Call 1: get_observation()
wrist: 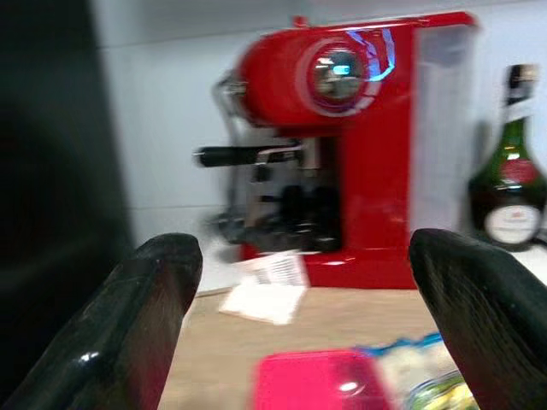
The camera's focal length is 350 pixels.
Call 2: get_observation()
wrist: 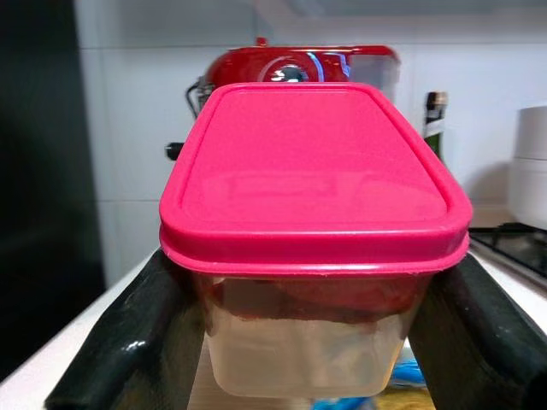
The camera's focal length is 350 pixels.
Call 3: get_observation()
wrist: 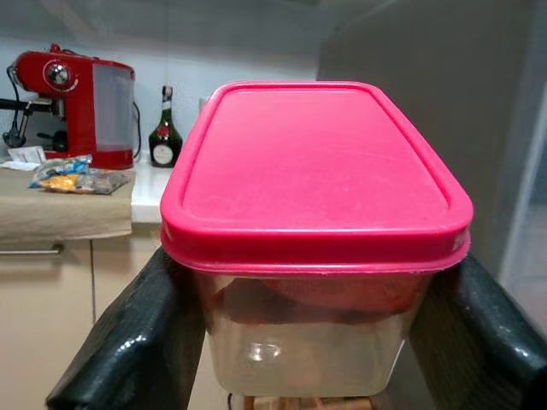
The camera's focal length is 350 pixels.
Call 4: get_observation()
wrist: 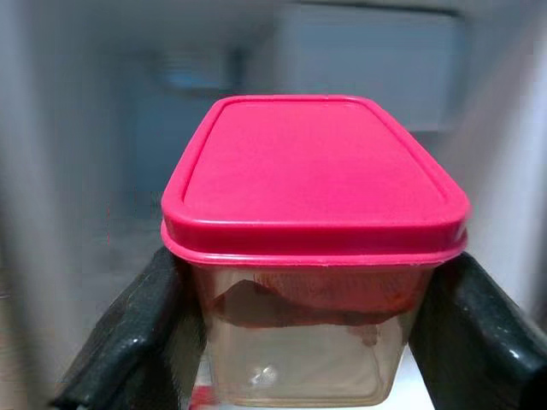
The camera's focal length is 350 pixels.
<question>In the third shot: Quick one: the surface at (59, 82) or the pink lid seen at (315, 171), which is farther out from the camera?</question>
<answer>The surface at (59, 82) is deeper.</answer>
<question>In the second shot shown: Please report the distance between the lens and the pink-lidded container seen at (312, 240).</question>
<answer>Its depth is about 6.0 cm.</answer>
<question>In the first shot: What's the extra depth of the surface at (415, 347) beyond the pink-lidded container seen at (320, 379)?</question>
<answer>I'd say 5.0 cm.</answer>
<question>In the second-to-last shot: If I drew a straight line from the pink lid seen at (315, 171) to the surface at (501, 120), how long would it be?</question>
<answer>Estimated: 23.9 cm.</answer>
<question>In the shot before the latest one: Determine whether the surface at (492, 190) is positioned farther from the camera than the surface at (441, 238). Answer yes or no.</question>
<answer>yes</answer>
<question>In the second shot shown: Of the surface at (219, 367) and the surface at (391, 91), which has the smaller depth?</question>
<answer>It looks like the surface at (219, 367) is nearer.</answer>
